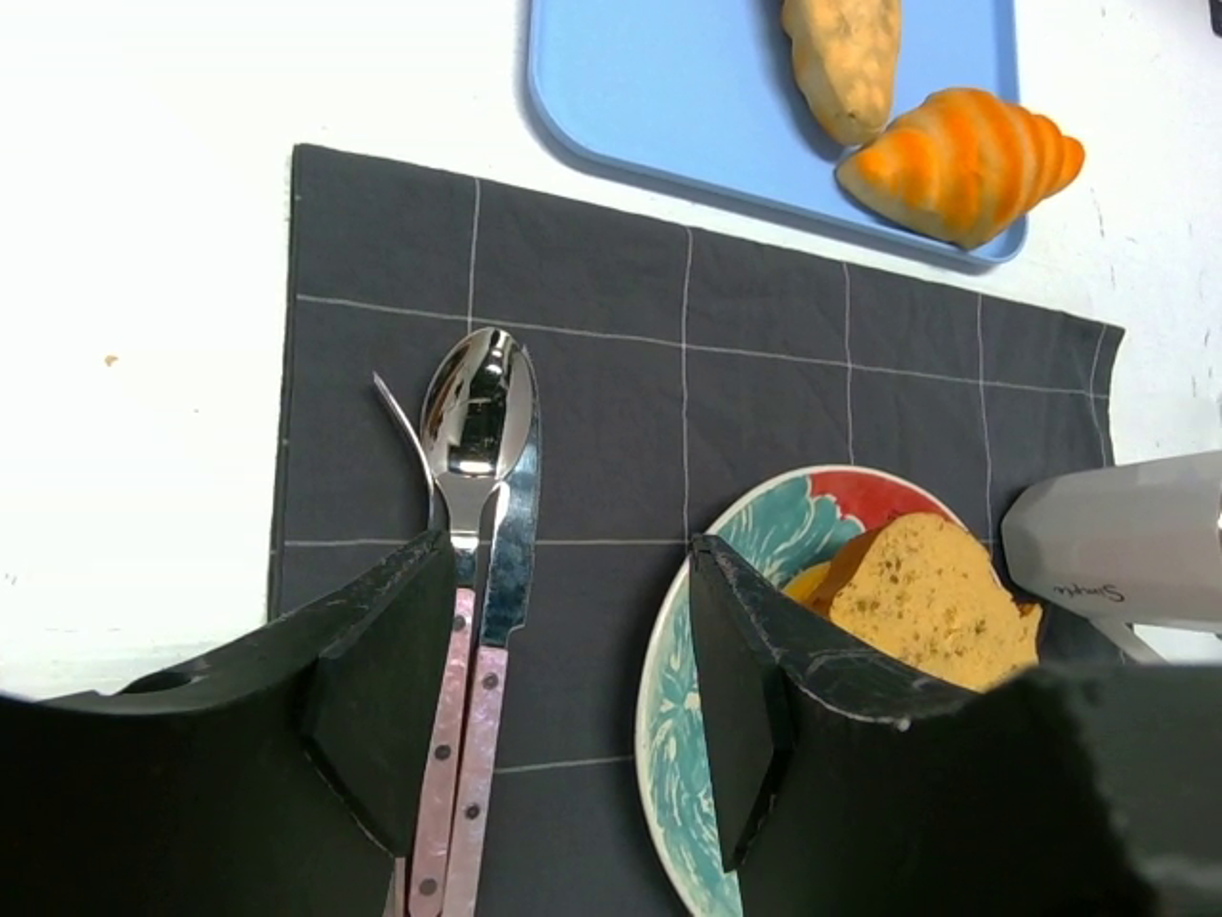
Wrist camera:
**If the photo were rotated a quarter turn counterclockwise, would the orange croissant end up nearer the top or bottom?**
top

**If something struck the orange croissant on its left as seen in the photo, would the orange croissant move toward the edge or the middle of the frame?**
the edge

